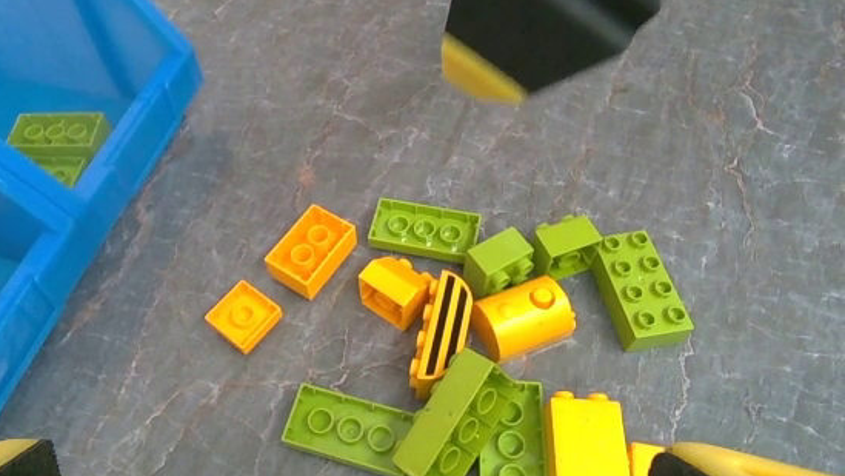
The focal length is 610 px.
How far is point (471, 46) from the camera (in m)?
0.20
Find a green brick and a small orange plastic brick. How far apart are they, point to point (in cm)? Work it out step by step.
Green brick: pixel (416, 228), depth ≈ 37.1 cm
Small orange plastic brick: pixel (245, 316), depth ≈ 35.0 cm
Offset in the image plane ≈ 11.3 cm
Depth offset = 37.1 - 35.0 = 2.1 cm
Total distance = sqrt(offset in the image plane^2 + depth offset^2) = sqrt(11.3^2 + 2.1^2) = 11.5 cm
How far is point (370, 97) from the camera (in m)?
0.45
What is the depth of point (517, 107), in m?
0.43
